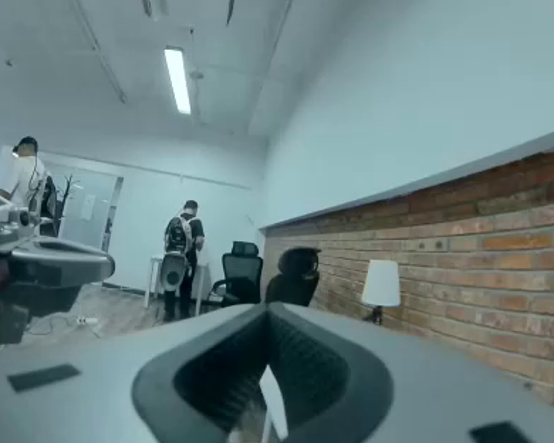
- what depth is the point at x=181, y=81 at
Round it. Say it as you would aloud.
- seven feet
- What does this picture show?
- It shows a room with a partly brick wall, a white lamp, dark office chairs and two people in the background, seen past a gripper in the foreground.
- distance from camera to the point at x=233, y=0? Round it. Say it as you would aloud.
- four feet
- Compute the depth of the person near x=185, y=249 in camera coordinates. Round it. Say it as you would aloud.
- nine feet
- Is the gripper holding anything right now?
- The gripper doesn't appear to be holding anything.
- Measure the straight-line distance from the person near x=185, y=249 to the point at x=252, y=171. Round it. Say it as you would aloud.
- six feet
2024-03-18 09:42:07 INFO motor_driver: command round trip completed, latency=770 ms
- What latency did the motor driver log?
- The motor driver logged a latency of 770 ms.
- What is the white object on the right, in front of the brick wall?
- It is a lamp with a white shade.
